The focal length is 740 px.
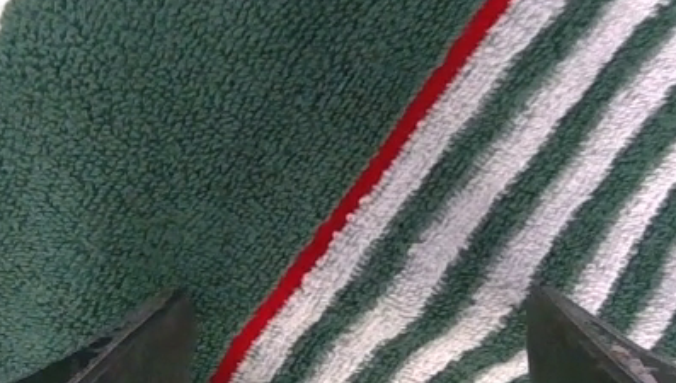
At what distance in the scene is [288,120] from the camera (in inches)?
5.61

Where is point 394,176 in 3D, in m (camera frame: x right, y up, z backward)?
(0.011, 0.003, -0.150)

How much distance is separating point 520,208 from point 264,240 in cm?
5.4

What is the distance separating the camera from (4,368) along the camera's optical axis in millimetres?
156

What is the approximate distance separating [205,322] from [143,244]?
0.072 ft

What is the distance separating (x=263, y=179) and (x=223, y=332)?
3.6cm

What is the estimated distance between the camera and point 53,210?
0.144m

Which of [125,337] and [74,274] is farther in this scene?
[74,274]

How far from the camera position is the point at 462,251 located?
157 millimetres

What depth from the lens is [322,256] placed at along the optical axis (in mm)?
154

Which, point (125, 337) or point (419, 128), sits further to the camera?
point (419, 128)

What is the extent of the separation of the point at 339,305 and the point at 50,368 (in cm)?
6.9

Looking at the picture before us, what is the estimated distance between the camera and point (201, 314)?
156 millimetres

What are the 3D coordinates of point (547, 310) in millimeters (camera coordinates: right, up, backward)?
(37, -21, -129)

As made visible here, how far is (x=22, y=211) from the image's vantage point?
0.144 metres

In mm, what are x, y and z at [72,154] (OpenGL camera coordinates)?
(-50, 7, -141)

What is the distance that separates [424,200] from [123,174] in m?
0.060

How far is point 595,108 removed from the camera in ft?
0.489

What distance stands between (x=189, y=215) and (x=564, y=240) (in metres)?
0.080

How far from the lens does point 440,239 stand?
15.6cm
